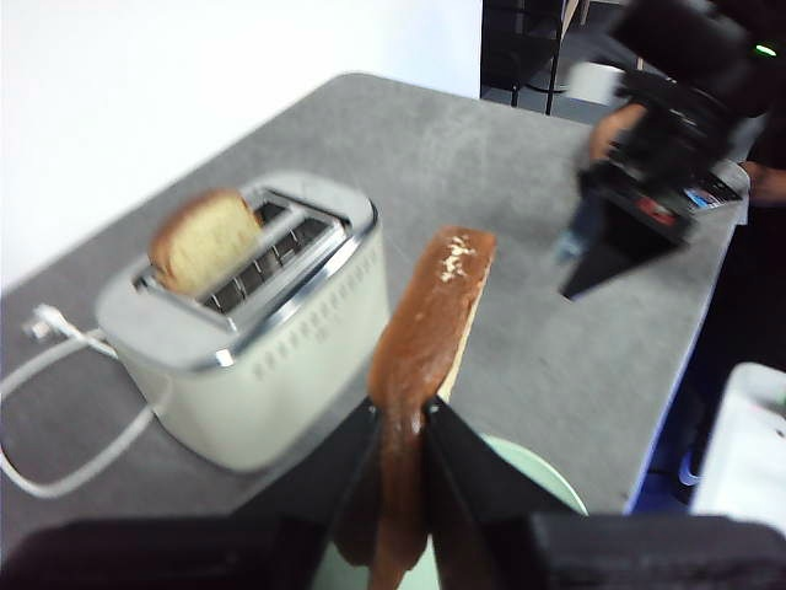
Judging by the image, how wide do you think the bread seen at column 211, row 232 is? Best guess: 2.5 inches.
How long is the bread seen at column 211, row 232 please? I'd put the bread seen at column 211, row 232 at 4.0 inches.
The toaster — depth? The depth is 16.5 inches.
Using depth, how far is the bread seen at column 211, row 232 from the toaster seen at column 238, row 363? Somewhere around 5.2 inches.
